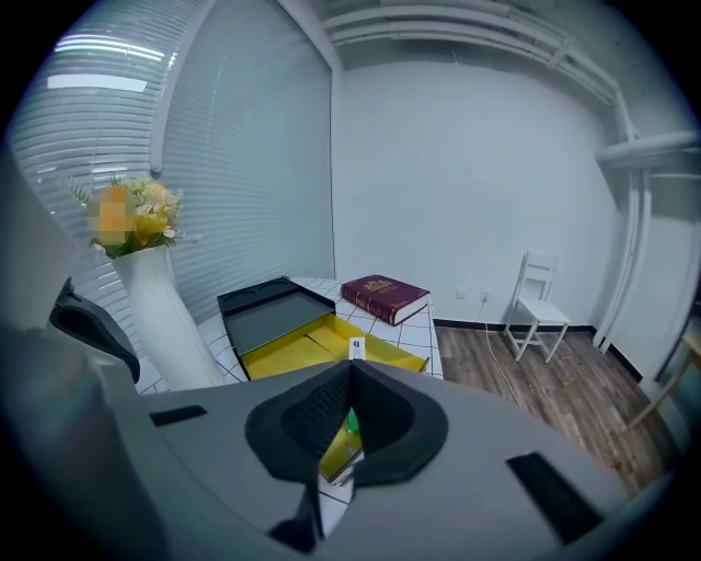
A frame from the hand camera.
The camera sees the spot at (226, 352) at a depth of 28 cm.
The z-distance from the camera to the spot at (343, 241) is 136 cm.
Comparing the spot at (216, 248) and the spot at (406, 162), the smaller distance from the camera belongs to the spot at (216, 248).
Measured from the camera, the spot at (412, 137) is 101 cm away.
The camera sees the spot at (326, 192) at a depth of 113 cm.
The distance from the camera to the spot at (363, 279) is 56 cm.
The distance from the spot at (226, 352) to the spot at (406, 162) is 149 cm.
